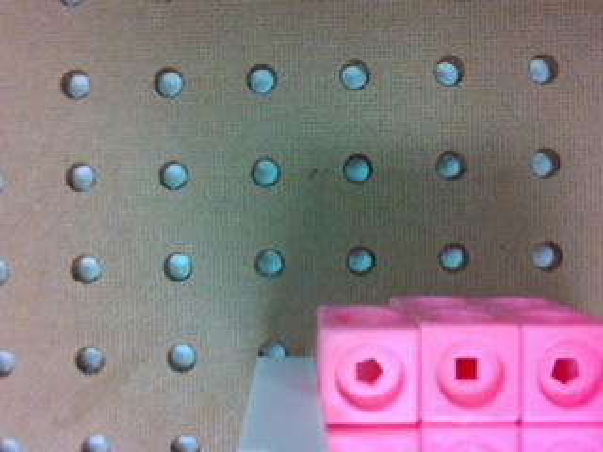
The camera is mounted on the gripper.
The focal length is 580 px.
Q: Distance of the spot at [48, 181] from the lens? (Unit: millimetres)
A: Around 155 millimetres.
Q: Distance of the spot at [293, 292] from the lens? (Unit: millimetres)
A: Around 155 millimetres.
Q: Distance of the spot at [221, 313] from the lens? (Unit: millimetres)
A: Around 155 millimetres.
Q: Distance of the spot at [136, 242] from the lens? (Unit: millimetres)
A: Around 155 millimetres.
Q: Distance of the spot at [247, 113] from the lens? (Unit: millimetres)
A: Around 154 millimetres.
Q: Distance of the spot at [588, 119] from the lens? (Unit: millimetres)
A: Around 154 millimetres.
